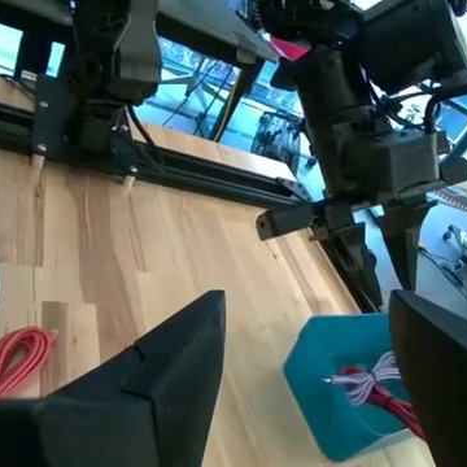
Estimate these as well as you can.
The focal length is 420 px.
How far apart are the jaw tips and the blue bin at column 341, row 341?
A) 189 millimetres B) 386 millimetres
Answer:
B)
